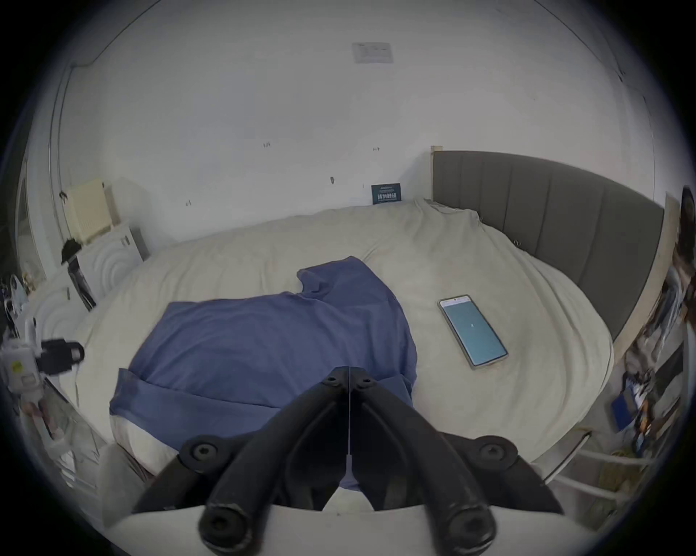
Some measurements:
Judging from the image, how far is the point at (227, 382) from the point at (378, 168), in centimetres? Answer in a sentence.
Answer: The direct distance between the point at (227, 382) and the point at (378, 168) works out to 120.1 centimetres.
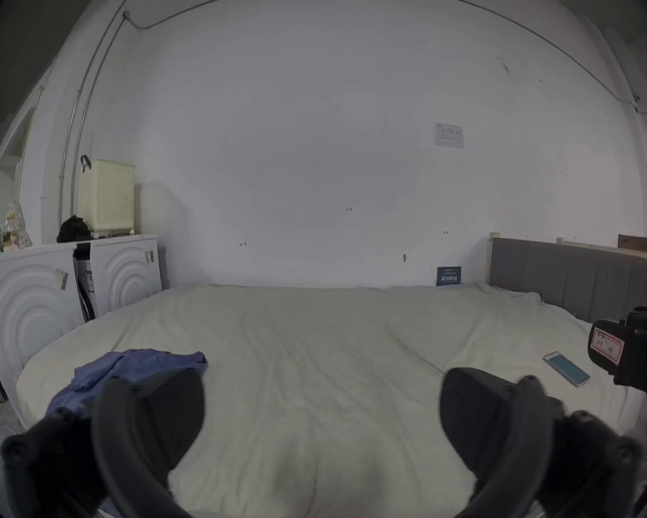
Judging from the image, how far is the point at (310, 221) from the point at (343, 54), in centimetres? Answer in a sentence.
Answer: The direct distance between the point at (310, 221) and the point at (343, 54) works out to 121.4 centimetres.
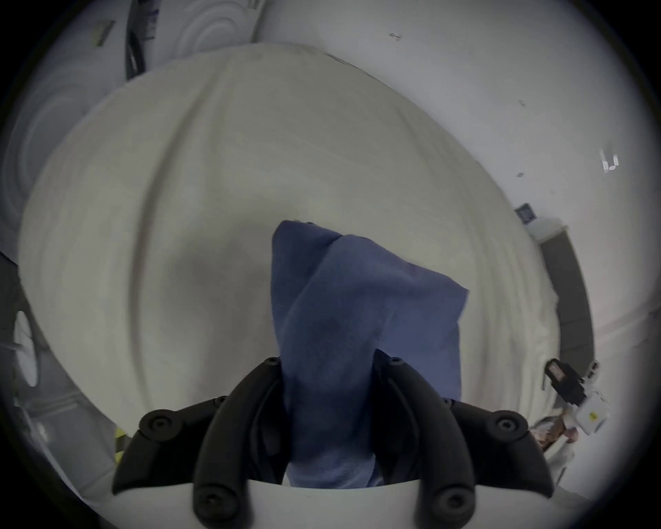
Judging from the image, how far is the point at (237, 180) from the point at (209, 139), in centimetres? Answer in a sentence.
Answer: The direct distance between the point at (237, 180) and the point at (209, 139) works out to 7.7 centimetres.
